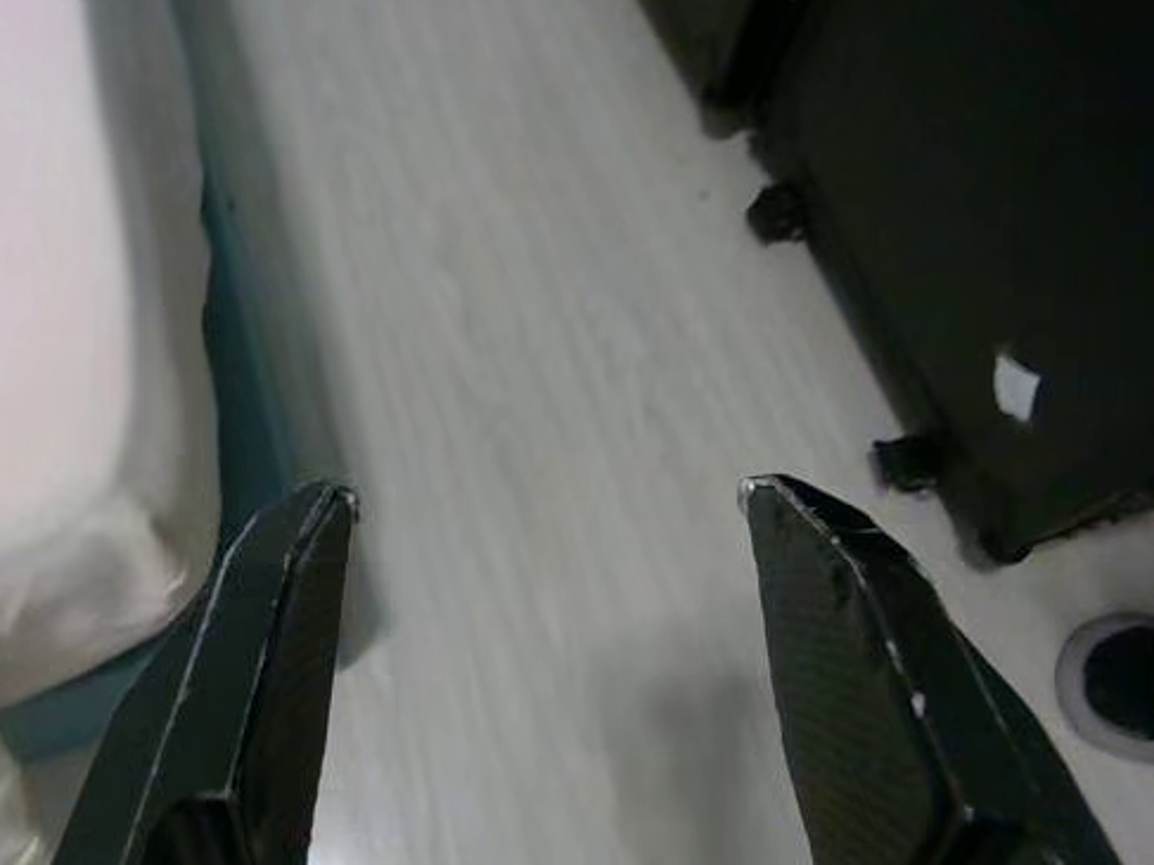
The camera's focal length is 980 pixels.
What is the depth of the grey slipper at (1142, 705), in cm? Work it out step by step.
Real size ≈ 10.7 cm
Edges: (1142, 617), (1142, 759)
Size in pixels = 759 - 617 = 142 px
Distance = focal length * real size / size in pixels = 980 * 10.7 / 142 = 73.8 cm
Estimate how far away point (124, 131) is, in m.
0.537
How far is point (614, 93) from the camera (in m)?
1.002
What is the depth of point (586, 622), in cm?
77.1
